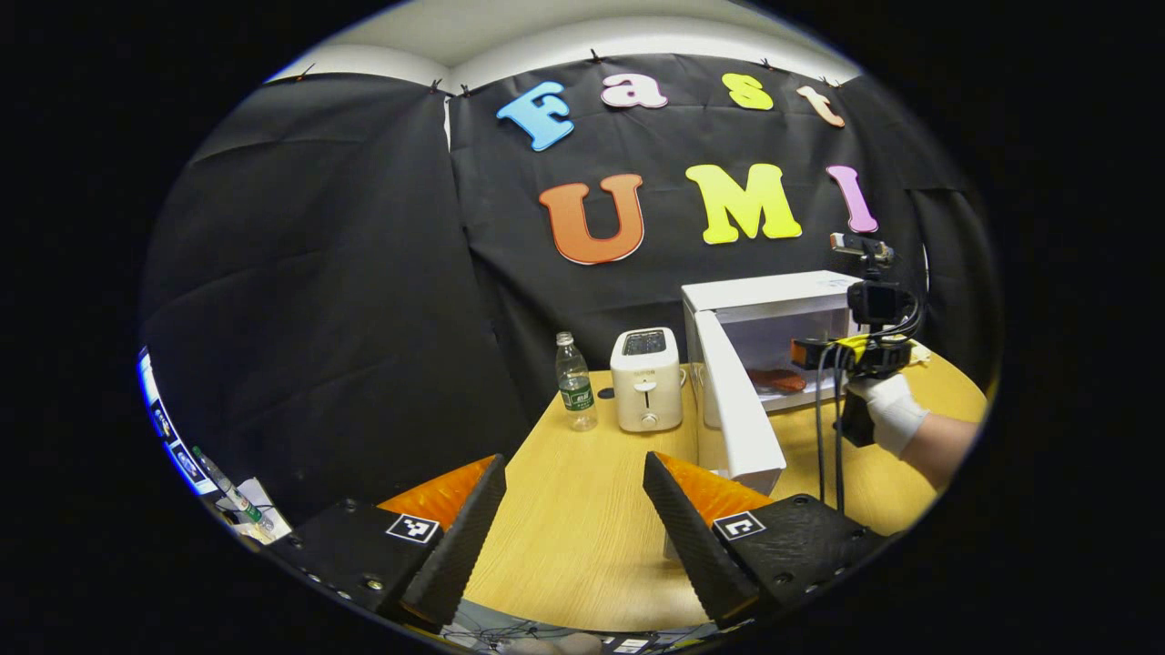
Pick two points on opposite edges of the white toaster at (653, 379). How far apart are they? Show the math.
Actual span ≈ 12.0 cm
Opposite edges: (613, 385), (683, 376)
Span in the image = √((683 − 613)² + (385 − 376)²) = 71 px
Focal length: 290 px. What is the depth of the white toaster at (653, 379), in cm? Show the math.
Depth = focal length × actual span ÷ span in the image = 290 × 12.0 ÷ 71 = 49.0 cm
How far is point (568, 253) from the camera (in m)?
0.815
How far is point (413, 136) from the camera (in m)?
0.572
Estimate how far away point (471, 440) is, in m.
0.754
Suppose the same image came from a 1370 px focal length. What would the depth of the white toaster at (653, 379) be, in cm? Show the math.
Depth = focal length × actual span ÷ span in the image = 1370 × 12.0 ÷ 71 = 231.5 cm
